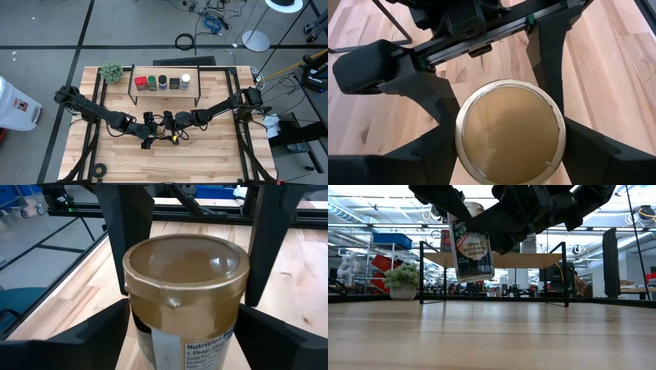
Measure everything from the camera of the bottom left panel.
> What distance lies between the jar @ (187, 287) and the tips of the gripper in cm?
I'd put it at 5.4 centimeters.
